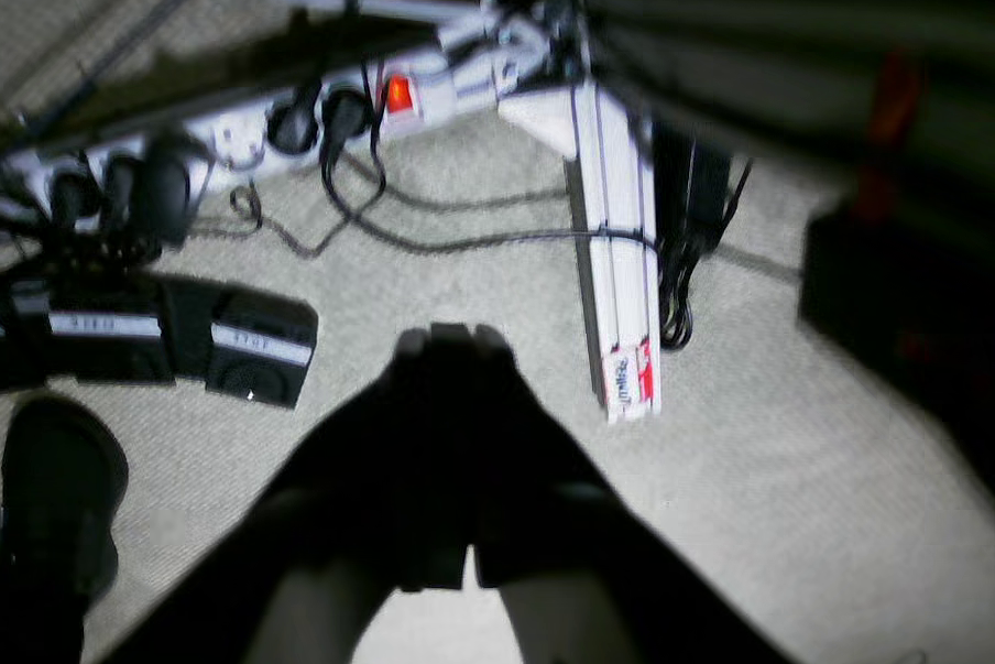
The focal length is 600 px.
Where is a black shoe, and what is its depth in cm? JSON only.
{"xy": [62, 461], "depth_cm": 56.2}
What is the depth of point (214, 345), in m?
0.53
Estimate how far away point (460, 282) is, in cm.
54.9
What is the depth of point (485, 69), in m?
0.39
